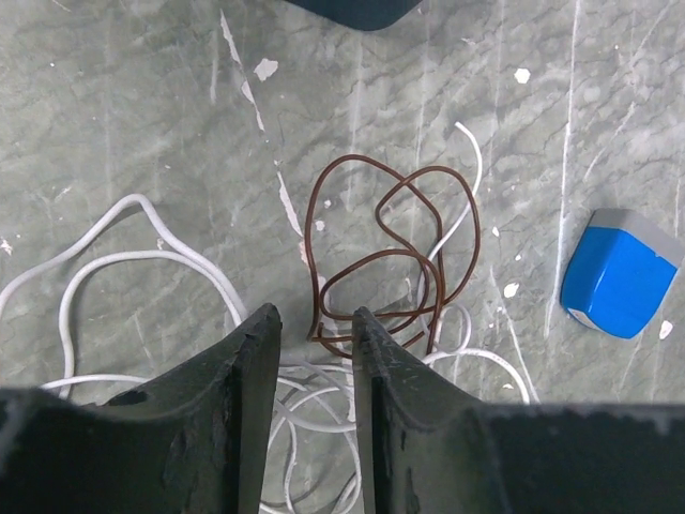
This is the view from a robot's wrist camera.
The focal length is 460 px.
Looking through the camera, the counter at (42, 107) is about 14.5 cm away.
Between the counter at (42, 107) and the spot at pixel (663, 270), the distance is 25.8 cm.
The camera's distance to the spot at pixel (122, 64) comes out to 15.1 cm.
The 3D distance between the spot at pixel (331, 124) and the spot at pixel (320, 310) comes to 7.2 cm.
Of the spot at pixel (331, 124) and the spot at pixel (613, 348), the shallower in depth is the spot at pixel (331, 124).
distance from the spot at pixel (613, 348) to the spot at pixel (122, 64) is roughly 25.6 cm
